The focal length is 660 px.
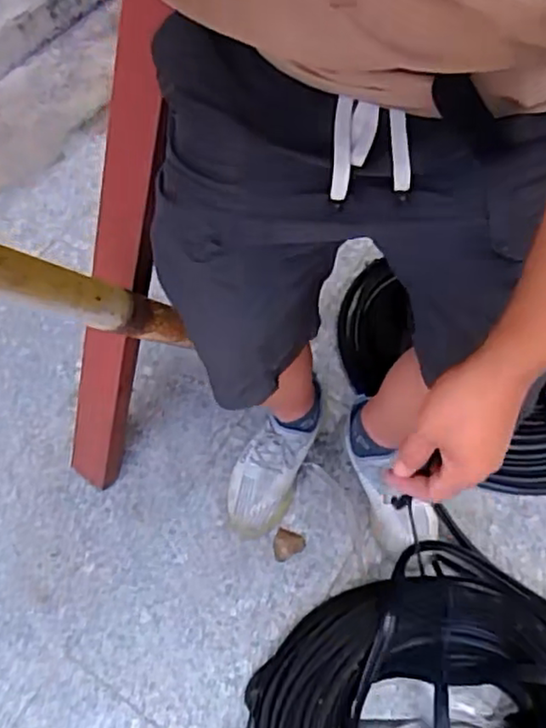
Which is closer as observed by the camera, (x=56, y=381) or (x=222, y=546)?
(x=222, y=546)

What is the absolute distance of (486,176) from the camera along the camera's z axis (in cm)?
57.6

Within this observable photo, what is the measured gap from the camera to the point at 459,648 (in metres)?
0.922

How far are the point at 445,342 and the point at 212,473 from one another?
0.600 m

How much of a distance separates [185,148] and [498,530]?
82.2cm

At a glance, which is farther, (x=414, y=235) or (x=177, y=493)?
(x=177, y=493)

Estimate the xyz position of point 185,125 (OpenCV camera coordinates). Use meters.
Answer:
(-0.083, -0.230, 0.618)

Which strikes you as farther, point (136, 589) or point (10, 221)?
point (10, 221)

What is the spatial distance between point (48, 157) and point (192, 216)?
110.8 centimetres

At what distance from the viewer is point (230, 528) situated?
3.704ft

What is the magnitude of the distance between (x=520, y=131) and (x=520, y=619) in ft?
2.322

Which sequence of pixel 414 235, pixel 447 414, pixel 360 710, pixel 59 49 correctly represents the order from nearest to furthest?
pixel 447 414 < pixel 414 235 < pixel 360 710 < pixel 59 49

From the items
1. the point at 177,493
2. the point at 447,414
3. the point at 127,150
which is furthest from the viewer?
the point at 177,493

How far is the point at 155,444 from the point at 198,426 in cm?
8.1

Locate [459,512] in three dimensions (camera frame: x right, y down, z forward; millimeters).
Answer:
(315, 245, 1109)

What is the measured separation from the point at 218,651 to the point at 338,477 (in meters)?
0.330

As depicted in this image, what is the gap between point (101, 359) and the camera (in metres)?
1.002

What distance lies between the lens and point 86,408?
1.064 m

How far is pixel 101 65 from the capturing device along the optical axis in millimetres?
1770

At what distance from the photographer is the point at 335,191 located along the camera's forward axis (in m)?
0.582

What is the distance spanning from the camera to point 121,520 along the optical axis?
1143 millimetres

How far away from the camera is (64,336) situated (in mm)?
1307

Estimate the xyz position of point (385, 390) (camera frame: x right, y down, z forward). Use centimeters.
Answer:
(15.8, 3.5, 91.9)
